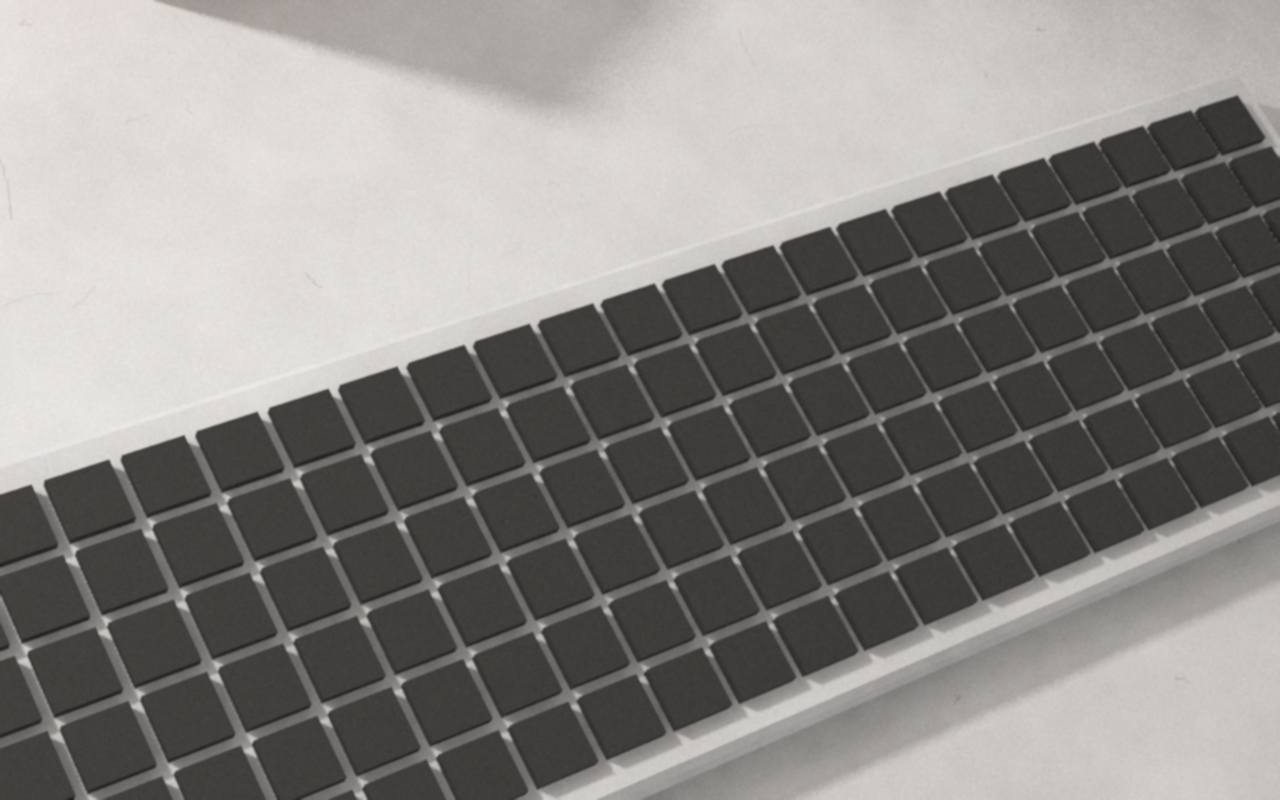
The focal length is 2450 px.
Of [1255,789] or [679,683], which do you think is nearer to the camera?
[679,683]

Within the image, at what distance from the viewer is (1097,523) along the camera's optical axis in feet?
2.12

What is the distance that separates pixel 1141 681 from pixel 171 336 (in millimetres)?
268

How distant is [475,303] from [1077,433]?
165 mm

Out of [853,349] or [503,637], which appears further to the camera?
[853,349]

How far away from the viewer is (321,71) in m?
0.66

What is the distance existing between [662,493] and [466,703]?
80 mm

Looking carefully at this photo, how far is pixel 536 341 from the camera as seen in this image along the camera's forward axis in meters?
0.62

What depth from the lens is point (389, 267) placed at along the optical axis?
63.9cm

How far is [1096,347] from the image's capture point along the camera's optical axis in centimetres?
67.5

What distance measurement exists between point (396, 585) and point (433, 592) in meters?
0.01

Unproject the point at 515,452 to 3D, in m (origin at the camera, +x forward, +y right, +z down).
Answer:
(0.605, -0.031, 0.013)

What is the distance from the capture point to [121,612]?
1.832 ft

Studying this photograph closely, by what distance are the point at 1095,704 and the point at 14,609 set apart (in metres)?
0.28

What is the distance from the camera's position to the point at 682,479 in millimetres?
616

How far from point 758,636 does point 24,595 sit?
0.18m

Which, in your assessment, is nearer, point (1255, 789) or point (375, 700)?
point (375, 700)

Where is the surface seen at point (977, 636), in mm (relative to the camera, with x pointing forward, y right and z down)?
(623, 86, 60)

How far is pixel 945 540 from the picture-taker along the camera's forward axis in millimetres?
634

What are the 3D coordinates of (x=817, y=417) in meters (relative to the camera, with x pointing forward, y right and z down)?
(0.636, 0.046, 0.005)

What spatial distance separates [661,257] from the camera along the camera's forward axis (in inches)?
25.57
